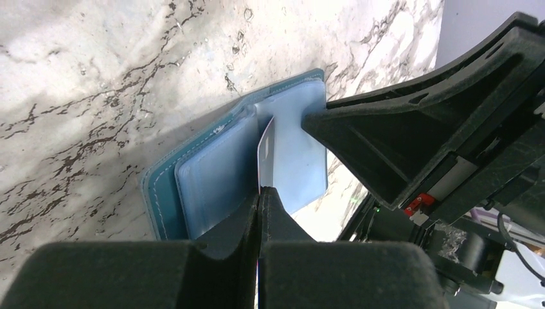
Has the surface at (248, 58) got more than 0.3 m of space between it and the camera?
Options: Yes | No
No

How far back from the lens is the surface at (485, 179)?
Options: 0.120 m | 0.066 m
0.120 m

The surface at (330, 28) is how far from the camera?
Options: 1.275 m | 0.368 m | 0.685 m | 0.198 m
0.198 m

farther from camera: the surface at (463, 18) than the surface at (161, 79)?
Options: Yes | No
Yes

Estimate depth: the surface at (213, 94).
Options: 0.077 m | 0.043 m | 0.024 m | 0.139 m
0.139 m

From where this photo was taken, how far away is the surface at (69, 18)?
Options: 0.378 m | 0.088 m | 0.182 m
0.088 m

